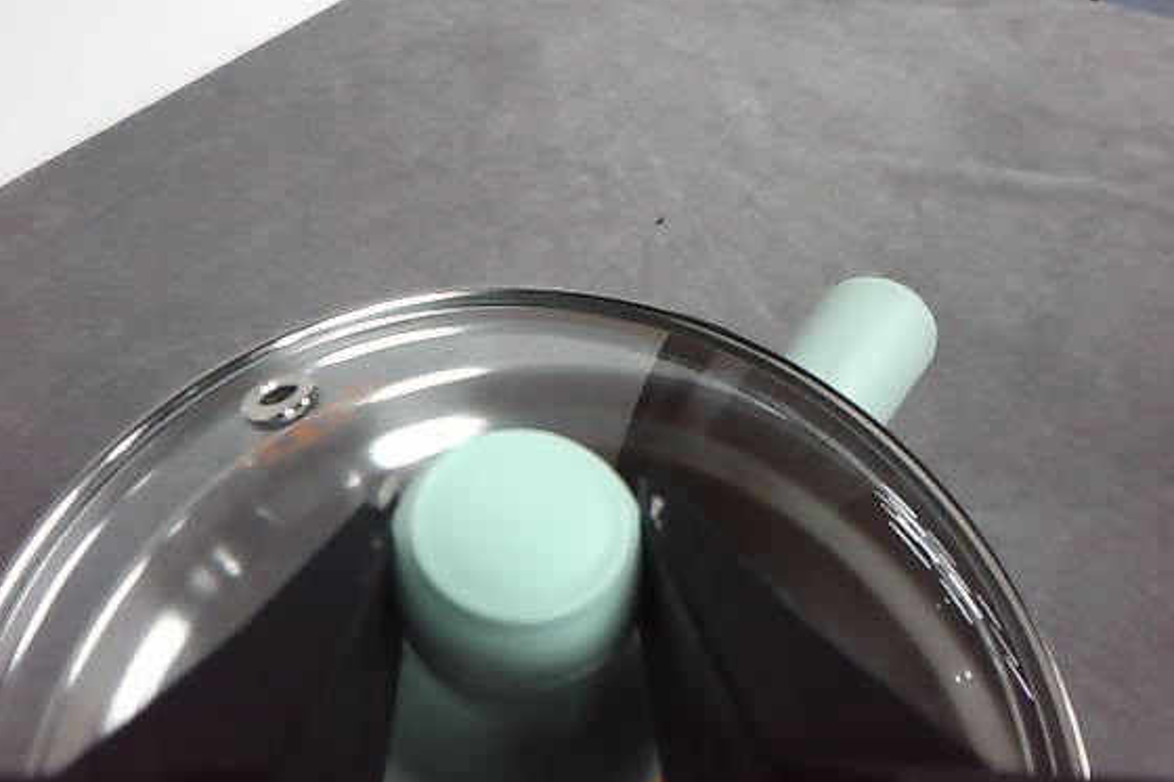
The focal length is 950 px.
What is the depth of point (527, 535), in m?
0.109
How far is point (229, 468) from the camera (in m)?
0.173
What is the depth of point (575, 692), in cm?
11.0
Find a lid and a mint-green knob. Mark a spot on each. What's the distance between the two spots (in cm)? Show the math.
Lid: pixel (202, 510), depth: about 16.9 cm
Mint-green knob: pixel (514, 531), depth: about 11.0 cm
Offset in the image plane: about 5.7 cm
Depth offset = 16.9 - 11.0 = 5.9 cm
Total distance = sqrt(offset in the image plane^2 + depth offset^2) = sqrt(5.7^2 + 5.9^2) = 8.2 cm
